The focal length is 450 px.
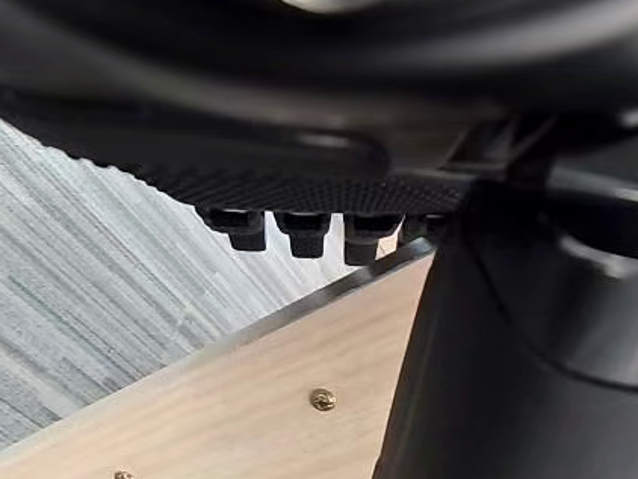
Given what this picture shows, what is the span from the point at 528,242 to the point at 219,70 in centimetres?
3.4

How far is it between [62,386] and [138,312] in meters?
0.257

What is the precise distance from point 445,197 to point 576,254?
2.3 cm

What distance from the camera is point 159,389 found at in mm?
142

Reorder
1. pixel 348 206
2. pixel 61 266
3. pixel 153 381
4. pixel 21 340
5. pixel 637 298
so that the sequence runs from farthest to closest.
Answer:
pixel 61 266 > pixel 21 340 > pixel 153 381 > pixel 348 206 > pixel 637 298

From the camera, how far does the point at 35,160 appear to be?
1.025m

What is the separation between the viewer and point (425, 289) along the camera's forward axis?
7.3 centimetres

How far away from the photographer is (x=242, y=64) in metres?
0.047

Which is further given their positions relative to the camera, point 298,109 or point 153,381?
point 153,381

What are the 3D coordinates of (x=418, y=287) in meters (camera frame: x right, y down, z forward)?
(0.024, 0.012, 0.109)

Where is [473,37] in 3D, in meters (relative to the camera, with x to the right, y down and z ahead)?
(0.014, -0.017, 0.042)

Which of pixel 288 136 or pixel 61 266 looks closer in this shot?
pixel 288 136

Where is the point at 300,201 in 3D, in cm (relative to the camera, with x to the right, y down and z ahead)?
(-0.3, -0.6, 8.0)

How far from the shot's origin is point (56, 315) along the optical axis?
88.5 cm

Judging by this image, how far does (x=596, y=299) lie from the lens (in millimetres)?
38

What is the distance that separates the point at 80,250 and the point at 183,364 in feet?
3.227

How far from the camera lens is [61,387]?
0.819m

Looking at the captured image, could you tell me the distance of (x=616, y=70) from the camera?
0.137 ft

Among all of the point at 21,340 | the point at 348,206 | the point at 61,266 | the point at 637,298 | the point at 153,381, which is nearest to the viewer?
the point at 637,298

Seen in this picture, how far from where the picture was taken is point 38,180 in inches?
39.60

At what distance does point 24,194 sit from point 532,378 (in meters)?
1.106

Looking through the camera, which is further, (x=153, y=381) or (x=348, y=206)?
(x=153, y=381)
